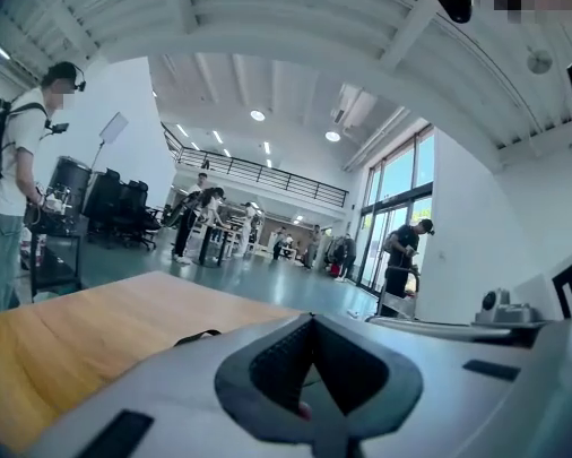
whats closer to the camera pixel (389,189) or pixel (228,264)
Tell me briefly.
Pixel (228,264), by the look of it.
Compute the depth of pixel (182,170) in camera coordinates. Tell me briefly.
Estimated at 19.0 ft.
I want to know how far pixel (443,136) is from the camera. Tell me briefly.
About 7.4 ft.
